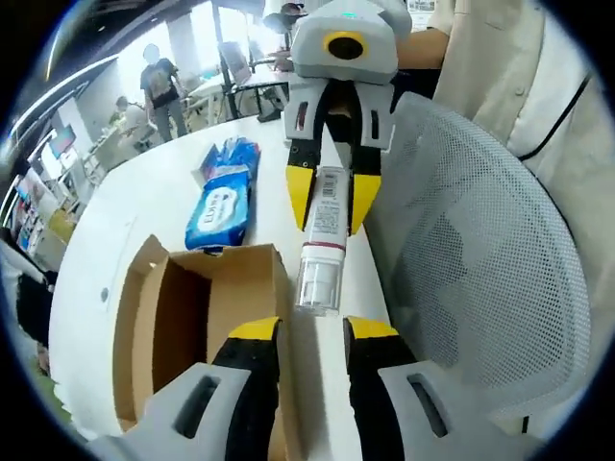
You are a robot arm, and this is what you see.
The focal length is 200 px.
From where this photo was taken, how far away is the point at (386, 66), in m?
Approx. 0.103 m.

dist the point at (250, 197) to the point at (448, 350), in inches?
Approx. 16.5 in.

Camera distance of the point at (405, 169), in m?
Approx. 0.296 m.

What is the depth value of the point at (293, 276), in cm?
Approx. 29.4 cm.

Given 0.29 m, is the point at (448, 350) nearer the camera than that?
Yep.

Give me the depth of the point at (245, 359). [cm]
Approx. 6.3 cm.

